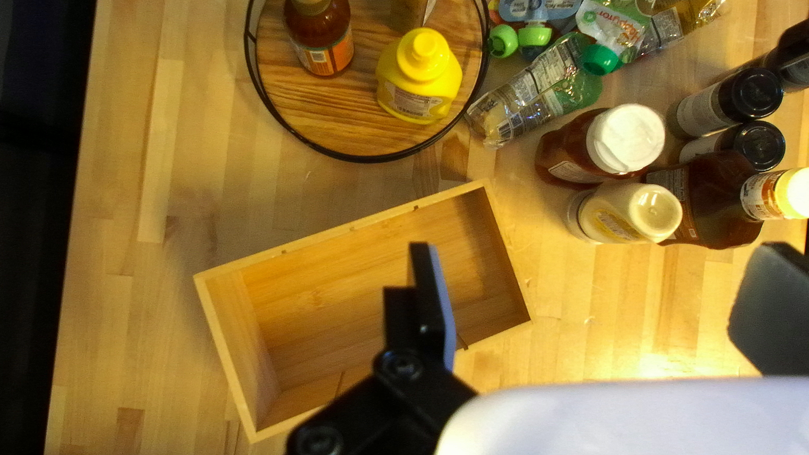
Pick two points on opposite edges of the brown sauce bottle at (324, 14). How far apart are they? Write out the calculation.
Real span ~ 5.3 cm
Opposite edges: (288, 29), (349, 5)
Span in pixels = sqrt((349 - 288)**2 + (29 - 5)**2) = 66 px
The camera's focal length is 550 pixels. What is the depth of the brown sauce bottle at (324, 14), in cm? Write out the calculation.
Depth = focal length * real span / span in pixels = 550 * 5.3 / 66 = 44.2 cm
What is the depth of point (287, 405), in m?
0.49
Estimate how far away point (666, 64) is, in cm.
57.0
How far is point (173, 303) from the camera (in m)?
0.58
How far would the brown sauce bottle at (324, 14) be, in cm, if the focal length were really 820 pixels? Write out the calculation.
Depth = focal length * real span / span in pixels = 820 * 5.3 / 66 = 65.8 cm
